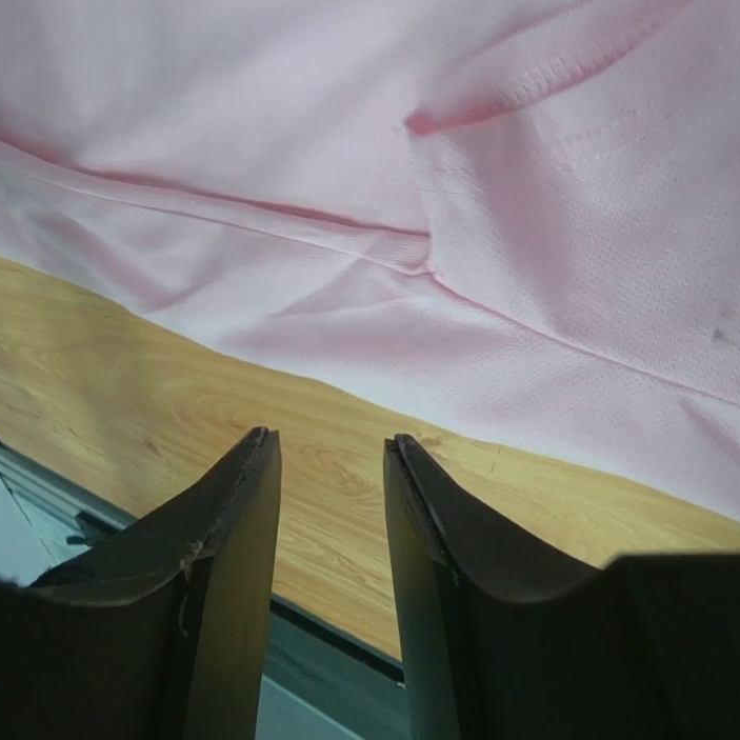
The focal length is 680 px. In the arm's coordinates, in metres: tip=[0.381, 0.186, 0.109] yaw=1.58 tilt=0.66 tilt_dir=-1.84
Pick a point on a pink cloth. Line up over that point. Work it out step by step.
Pink cloth: pixel (604, 217)
Where the gripper would land: (528, 241)
Gap right in the image ≈ 0.020 m
Gap up in the image ≈ 0.015 m
Image right, in the arm's axes = (cos(yaw), sin(yaw)) = (cos(1.58), sin(1.58)) = (-0.009, 1.000)
Image up, in the arm's axes = (-sin(yaw), cos(yaw)) = (-1.000, -0.009)
Move = gap right · image right + gap up · image up = 0.020 · (-0.009, 1.000) + 0.015 · (-1.000, -0.009) = (-0.015, 0.020) m
Goal = tip + move = (0.381, 0.186) + (-0.015, 0.020) = (0.366, 0.206) m
Length of the move = √((-0.015)² + 0.020²) = 0.025 m
Lined up before moving (within 0.02 m)? 0.025 ≥ 0.02, so no
